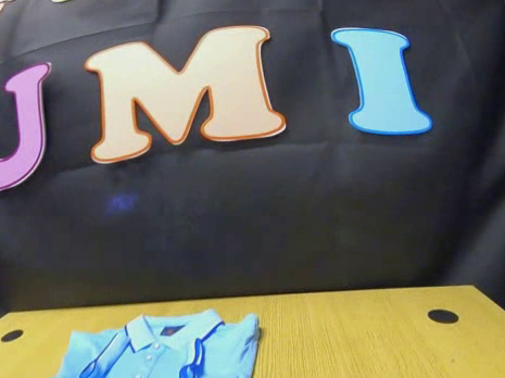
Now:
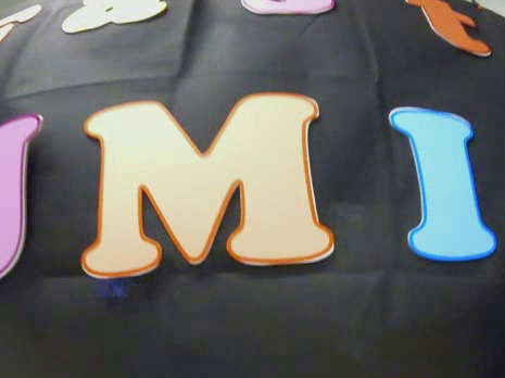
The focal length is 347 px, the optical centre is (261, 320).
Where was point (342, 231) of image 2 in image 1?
[292, 115]
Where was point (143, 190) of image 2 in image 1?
[135, 100]
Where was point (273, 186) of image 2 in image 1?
[234, 87]
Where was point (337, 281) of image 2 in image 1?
[290, 150]
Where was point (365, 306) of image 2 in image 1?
[315, 171]
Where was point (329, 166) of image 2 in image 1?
[280, 72]
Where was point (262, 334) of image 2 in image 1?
[233, 195]
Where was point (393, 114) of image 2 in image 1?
[335, 33]
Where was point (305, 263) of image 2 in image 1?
[263, 138]
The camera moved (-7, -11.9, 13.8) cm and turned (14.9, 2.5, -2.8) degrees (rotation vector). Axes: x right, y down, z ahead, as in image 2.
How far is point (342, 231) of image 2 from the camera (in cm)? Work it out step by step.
Match in image 1: (292, 115)
Lens distortion: too large to triangulate
Estimated depth ≈ 46.9 cm
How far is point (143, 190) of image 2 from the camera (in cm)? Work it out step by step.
Match in image 1: (135, 100)
Lens distortion: too large to triangulate
Estimated depth ≈ 43.1 cm
